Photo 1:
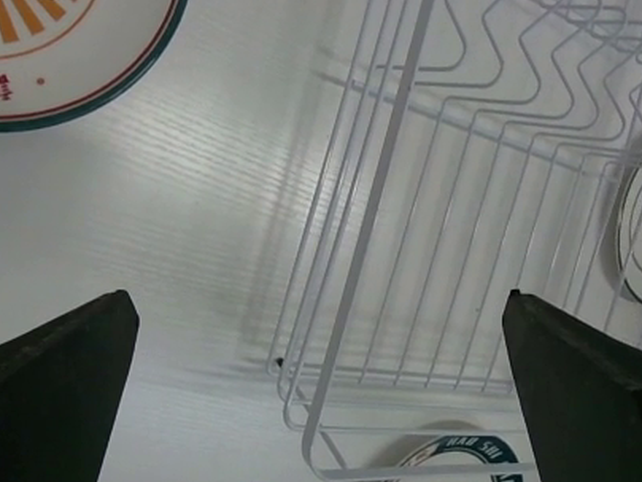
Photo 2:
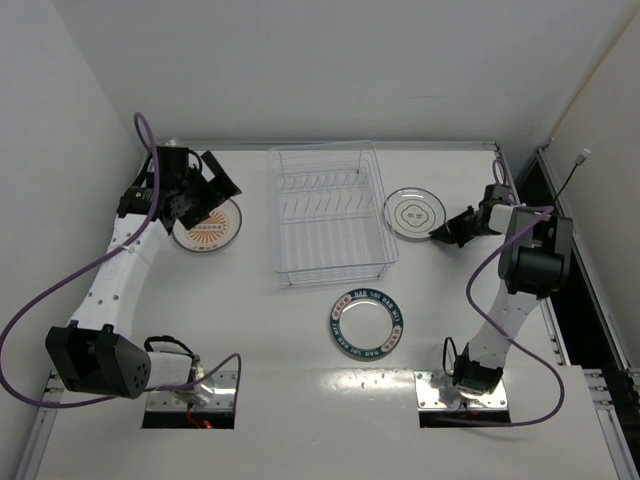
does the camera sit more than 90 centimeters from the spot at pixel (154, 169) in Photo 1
No

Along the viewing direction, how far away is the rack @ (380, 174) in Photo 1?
42.6 centimeters

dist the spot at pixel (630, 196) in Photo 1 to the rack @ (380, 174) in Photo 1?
27.6 centimeters

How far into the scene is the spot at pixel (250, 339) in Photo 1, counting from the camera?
41.4 centimeters

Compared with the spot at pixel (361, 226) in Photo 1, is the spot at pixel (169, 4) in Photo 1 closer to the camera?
Yes

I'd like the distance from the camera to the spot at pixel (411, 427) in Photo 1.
49.5 centimeters

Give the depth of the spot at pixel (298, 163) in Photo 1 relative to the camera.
40.1 centimeters

